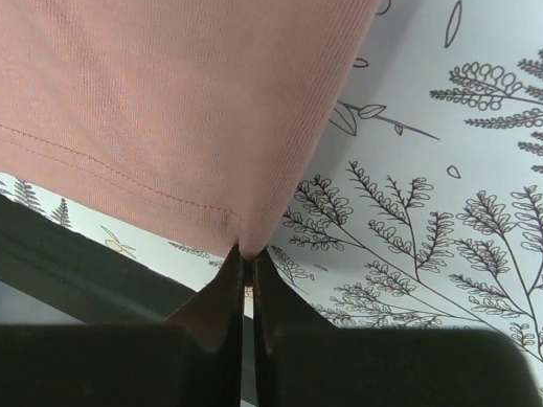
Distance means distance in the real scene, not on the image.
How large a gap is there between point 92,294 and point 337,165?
0.187 meters

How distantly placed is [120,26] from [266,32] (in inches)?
1.45

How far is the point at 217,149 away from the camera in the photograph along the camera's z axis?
0.115 meters

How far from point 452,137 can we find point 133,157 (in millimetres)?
90

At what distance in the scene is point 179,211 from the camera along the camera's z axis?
0.139m

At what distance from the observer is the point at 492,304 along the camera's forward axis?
131 millimetres

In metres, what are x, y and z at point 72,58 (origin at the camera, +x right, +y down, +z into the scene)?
(-0.053, -0.039, 0.107)

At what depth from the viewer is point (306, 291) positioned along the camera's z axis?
6.28 inches

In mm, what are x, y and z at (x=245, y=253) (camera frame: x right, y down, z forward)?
(-8, 16, 131)

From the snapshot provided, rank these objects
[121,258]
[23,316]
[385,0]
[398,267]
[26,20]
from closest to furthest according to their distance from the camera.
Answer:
[385,0] → [26,20] → [398,267] → [121,258] → [23,316]

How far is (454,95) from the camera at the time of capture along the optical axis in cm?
8.7

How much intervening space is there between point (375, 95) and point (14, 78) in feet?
0.344

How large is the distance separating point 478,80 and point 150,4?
0.071 m

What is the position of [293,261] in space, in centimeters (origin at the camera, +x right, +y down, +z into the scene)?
(0.8, 2.1, 14.8)

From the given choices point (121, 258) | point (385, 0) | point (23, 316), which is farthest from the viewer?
point (23, 316)

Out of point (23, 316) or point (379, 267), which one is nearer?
point (379, 267)

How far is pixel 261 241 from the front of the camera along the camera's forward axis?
126mm

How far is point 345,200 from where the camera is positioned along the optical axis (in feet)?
0.387

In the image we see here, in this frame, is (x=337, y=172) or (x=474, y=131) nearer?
(x=474, y=131)

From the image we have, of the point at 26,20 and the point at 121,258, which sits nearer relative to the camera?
the point at 26,20

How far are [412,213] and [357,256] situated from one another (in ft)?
0.090

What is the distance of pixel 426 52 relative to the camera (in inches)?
3.24

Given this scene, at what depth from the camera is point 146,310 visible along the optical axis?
0.740 feet
